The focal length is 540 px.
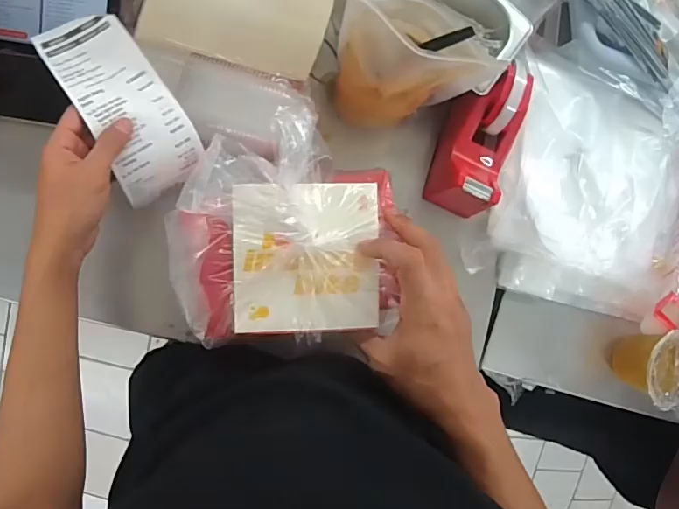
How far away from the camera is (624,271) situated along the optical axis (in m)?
0.596

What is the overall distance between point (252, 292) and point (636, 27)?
1.740ft

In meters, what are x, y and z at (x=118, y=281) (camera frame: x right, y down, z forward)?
(-0.271, 0.034, 0.626)

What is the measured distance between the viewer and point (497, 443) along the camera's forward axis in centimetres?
38.2

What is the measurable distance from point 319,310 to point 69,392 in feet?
0.679

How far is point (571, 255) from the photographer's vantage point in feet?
1.850

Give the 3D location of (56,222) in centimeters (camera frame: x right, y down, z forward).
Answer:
(-21.2, -2.5, 36.6)

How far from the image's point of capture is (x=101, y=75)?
410 millimetres

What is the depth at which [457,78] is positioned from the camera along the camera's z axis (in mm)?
424

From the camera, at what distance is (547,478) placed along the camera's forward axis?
1.547 meters

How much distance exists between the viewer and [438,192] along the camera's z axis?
0.560 m

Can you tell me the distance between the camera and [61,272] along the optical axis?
0.369 m

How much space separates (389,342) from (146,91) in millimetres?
287

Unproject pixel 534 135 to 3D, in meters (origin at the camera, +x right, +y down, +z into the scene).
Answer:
(0.210, -0.122, 0.536)

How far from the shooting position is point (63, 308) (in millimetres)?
373
